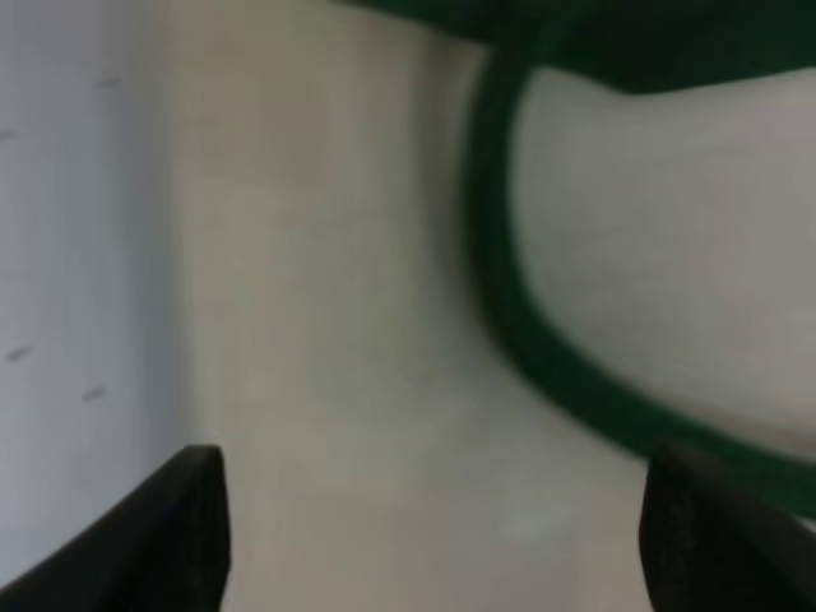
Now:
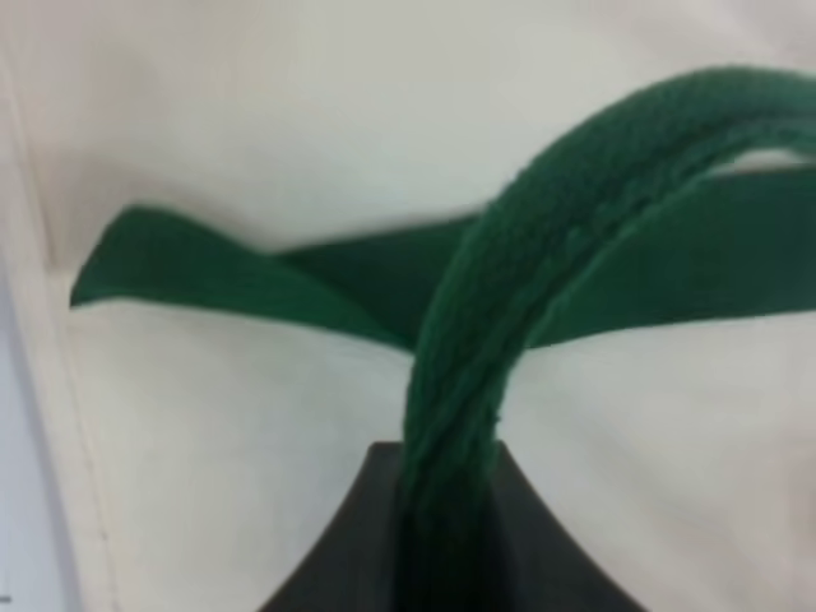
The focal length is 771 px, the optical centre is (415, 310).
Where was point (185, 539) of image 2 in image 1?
[318, 348]
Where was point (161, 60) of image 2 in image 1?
out of view
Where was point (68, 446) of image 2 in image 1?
[205, 240]
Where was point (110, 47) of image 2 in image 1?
out of view
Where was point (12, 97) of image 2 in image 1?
out of view
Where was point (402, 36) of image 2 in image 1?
out of view
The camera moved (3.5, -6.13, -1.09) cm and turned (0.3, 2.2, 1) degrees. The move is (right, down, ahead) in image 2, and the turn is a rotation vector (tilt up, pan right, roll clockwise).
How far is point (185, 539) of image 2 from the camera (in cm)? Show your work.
In image 1: (318, 348)
Lens distortion: small
Corrected for the turn = (318, 348) rotated by (-0.3, -2.2, -1) degrees = (288, 354)
Parallax in y = 354 - 539 = -185 px
Pixels from centre = 354 - 310 = 44 px
Depth = (focal length · move down - pixels from centre · move ahead) / parallax = (771 · (-6.13) - 44 · (-1.09)) / (-185) = (-4726.23 - (-47.96)) / (-185) = -4678.27 / (-185) = 25.3 cm
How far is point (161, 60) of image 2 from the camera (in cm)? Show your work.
In image 1: out of view, so can't triangulate
Depth by eye ≈ 21.3 cm
